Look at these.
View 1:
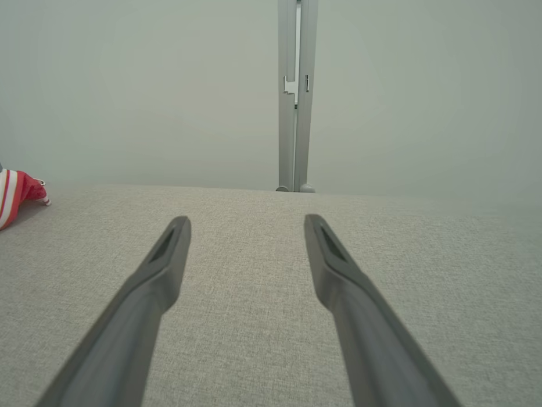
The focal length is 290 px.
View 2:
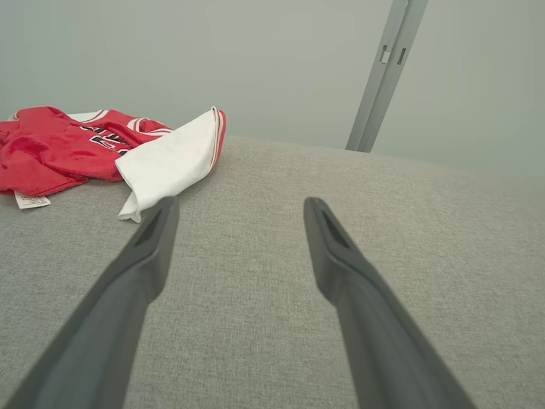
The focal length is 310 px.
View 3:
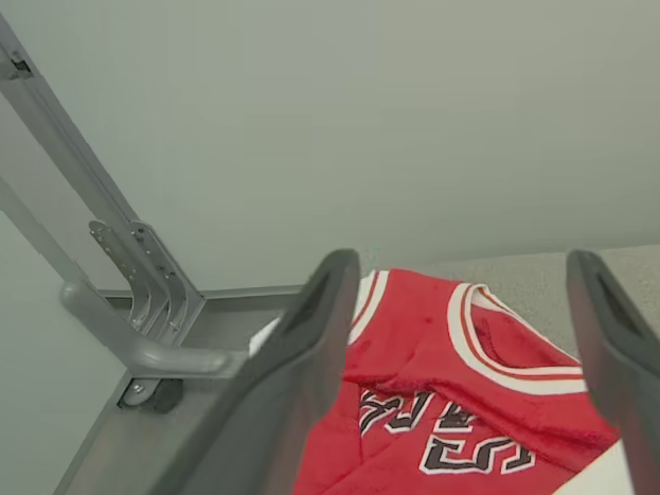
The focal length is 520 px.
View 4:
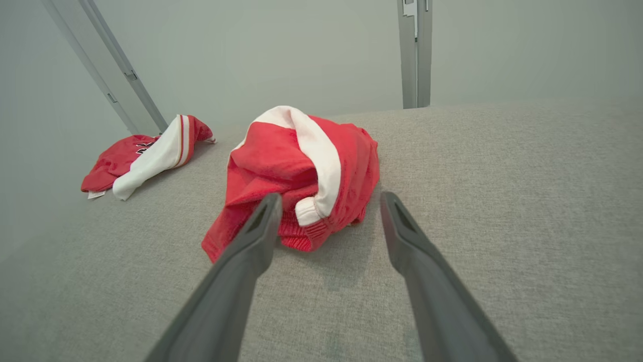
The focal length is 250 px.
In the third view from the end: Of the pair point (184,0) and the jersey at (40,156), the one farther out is point (184,0).
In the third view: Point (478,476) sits 252 mm from the camera.
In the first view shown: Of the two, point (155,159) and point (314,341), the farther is point (155,159).
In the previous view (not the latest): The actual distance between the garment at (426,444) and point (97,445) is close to 547 mm.
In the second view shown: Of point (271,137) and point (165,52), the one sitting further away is point (271,137).
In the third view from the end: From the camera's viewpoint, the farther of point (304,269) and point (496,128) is point (496,128).
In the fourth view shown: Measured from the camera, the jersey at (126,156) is 438 mm away.
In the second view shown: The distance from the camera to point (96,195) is 274 mm.
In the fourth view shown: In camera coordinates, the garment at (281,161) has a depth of 163 mm.
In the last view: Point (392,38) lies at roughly 548 mm from the camera.
